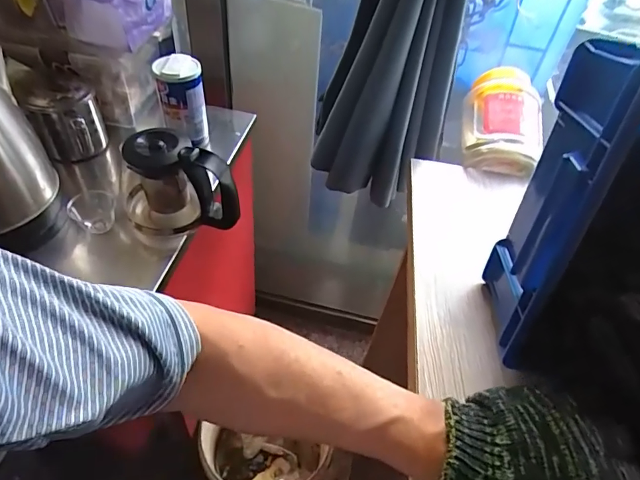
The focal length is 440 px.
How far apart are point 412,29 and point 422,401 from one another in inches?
16.61

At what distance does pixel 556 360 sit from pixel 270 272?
47.09 inches

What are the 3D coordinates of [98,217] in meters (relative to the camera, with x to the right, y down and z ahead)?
(-0.285, -0.029, 0.563)

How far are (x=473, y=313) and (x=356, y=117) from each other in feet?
1.034

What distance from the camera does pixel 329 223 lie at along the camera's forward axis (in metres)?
1.419

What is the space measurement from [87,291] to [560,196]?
0.330 metres

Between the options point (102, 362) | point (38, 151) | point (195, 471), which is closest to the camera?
point (102, 362)

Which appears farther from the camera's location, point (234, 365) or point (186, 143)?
point (186, 143)

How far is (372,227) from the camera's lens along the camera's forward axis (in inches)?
55.95

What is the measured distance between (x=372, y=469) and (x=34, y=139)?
962 mm

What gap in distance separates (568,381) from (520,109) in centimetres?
40.8

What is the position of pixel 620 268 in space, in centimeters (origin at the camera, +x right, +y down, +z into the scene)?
(24.8, 2.3, 36.2)

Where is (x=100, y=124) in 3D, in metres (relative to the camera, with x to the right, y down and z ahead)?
(-0.324, -0.170, 0.647)

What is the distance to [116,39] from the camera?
56.3 cm

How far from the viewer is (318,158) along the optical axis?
670mm

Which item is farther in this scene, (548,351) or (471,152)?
(471,152)

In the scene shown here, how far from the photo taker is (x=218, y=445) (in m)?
0.996

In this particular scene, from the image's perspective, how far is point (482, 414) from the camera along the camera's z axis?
0.341 metres

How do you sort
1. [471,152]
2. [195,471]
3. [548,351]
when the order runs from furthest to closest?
[195,471] → [471,152] → [548,351]

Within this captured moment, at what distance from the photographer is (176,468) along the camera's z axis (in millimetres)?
953

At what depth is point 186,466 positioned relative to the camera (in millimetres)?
957

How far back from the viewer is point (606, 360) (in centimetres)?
35.5

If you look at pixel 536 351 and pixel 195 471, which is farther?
pixel 195 471
